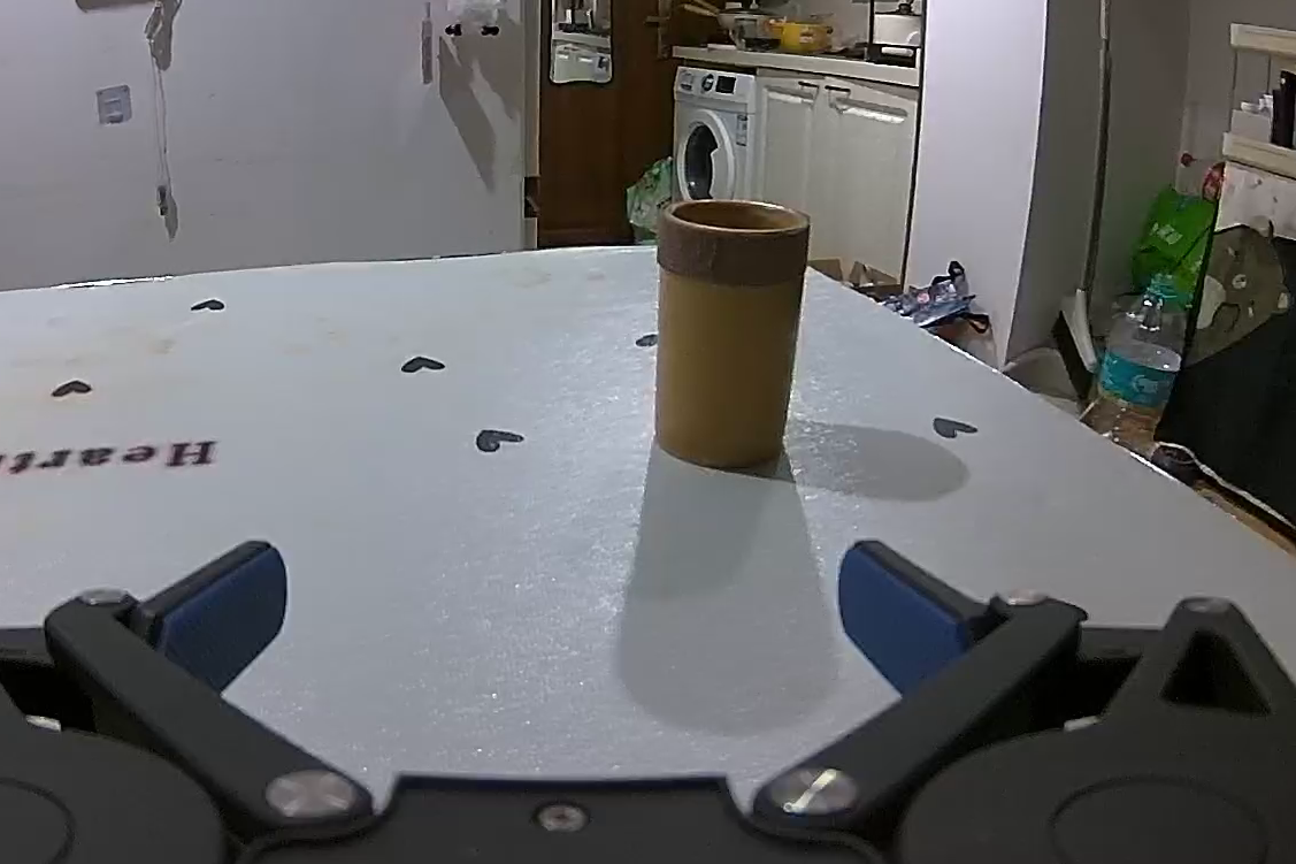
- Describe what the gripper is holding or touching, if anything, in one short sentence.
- The gripper is open and isn't holding or touching anything.
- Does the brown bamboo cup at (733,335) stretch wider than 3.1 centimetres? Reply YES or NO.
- YES
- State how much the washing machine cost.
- Can't tell from the photo.
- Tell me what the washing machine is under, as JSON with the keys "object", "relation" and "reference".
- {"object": "washing machine", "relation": "under", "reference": "kitchen counter"}
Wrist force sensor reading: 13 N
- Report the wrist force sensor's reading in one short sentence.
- The wrist force sensor reads 13 N.
